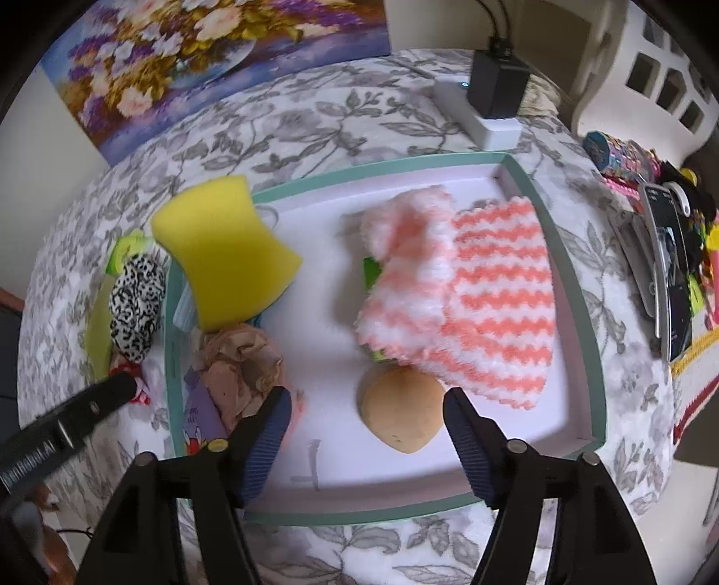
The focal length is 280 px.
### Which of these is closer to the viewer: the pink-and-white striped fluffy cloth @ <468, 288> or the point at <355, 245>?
pink-and-white striped fluffy cloth @ <468, 288>

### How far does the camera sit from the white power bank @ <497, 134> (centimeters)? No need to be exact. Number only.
19

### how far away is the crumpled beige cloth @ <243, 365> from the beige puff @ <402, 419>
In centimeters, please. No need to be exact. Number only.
10

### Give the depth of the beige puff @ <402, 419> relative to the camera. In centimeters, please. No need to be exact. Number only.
15

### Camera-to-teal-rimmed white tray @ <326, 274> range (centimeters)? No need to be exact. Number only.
19

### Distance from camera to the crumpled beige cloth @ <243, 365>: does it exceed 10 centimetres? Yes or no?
Yes

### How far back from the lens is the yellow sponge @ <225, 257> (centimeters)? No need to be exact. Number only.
15

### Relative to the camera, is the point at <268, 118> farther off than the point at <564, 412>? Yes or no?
Yes

